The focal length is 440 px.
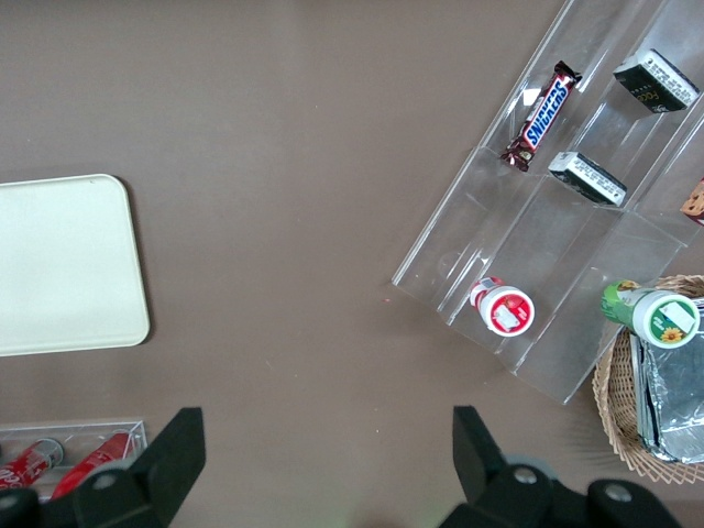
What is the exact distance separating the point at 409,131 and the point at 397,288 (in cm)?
22.1

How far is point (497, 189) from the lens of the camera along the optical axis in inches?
23.76

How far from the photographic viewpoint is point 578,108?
56.8 centimetres

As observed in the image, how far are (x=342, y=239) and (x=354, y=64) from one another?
236 millimetres

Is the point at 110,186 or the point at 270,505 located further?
the point at 270,505

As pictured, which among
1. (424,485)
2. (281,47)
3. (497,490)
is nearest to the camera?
(497,490)

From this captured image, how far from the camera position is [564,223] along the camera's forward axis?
60.5 centimetres

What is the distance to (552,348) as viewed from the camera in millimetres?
562

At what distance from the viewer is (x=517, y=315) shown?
1.411 feet

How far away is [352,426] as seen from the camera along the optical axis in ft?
2.180

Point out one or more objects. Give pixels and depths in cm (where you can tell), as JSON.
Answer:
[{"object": "chocolate bar", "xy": [541, 116], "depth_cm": 50.3}, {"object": "tray", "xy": [66, 264]}, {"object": "clear rack", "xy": [550, 231]}]

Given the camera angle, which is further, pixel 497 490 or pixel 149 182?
pixel 149 182

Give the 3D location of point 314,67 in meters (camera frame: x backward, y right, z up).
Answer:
(-0.589, -0.060, 0.260)

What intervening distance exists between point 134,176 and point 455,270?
0.473 metres

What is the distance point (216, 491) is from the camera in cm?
69.0

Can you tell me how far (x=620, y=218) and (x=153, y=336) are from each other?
2.157 ft

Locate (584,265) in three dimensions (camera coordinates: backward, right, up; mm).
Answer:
(-594, 306, -7)

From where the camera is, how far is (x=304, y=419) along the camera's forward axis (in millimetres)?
666
